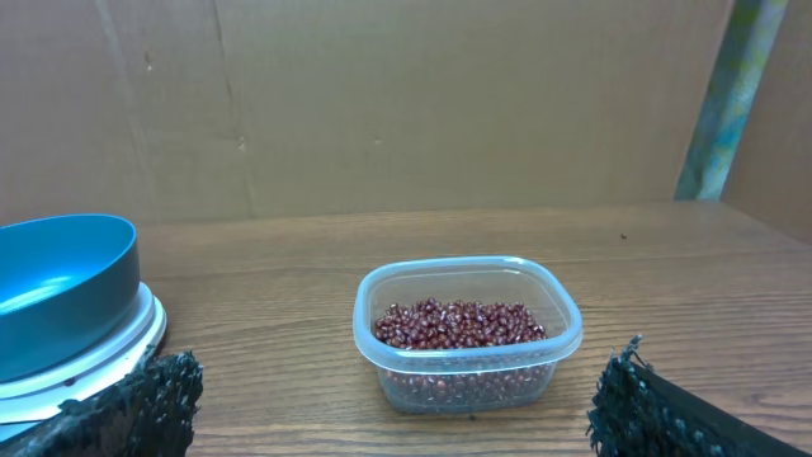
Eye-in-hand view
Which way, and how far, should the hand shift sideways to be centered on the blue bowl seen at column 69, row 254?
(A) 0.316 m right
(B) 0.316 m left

(B) 0.316 m left

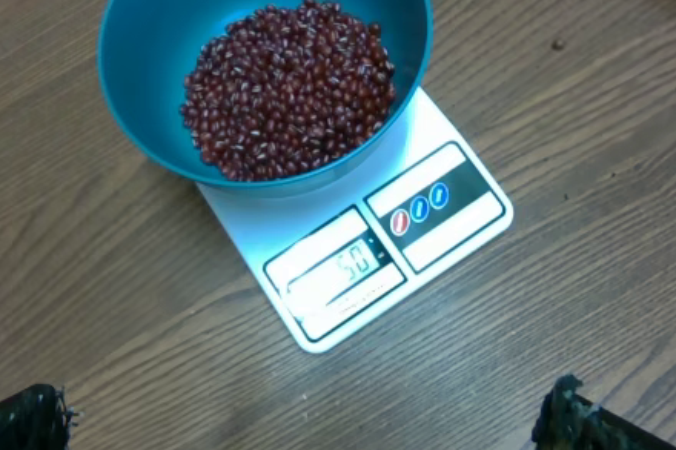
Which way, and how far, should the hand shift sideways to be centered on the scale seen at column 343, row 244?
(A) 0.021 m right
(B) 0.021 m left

(A) 0.021 m right

